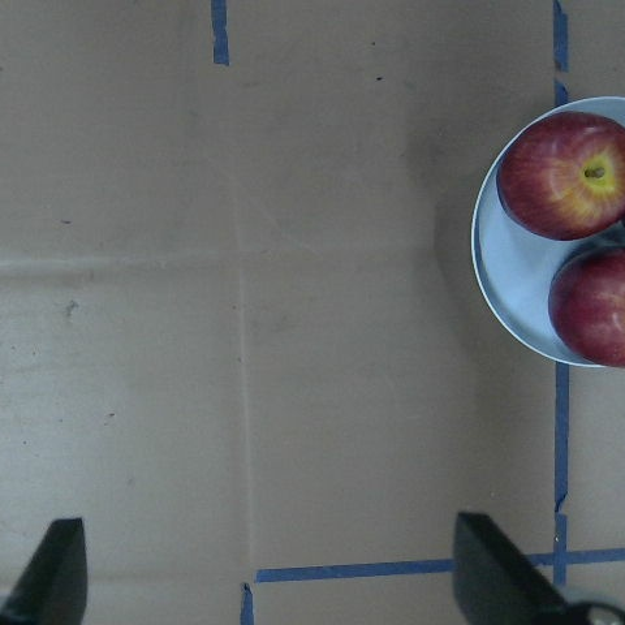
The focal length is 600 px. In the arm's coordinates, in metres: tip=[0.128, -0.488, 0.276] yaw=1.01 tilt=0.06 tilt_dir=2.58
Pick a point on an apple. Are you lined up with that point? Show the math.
Apple: pixel (567, 172)
Where the gripper would land: (240, 380)
Offset right in the picture ≈ 0.192 m
Offset up in the picture ≈ 0.131 m
Picture right, in the arm's axes = (cos(yaw), sin(yaw)) = (cos(1.01), sin(1.01)) = (0.532, 0.847)
Picture up, in the arm's axes = (-sin(yaw), cos(yaw)) = (-0.847, 0.532)
Move = offset right · picture right + offset up · picture up = 0.192 · (0.532, 0.847) + 0.131 · (-0.847, 0.532) = (-0.009, 0.232) m
New position = tip + move = (0.128, -0.488) + (-0.009, 0.232) = (0.119, -0.256) m
Length of the move = √((-0.009)² + 0.232²) = 0.232 m
Lined up (within 0.02 m)? 0.232 ≥ 0.02, so no
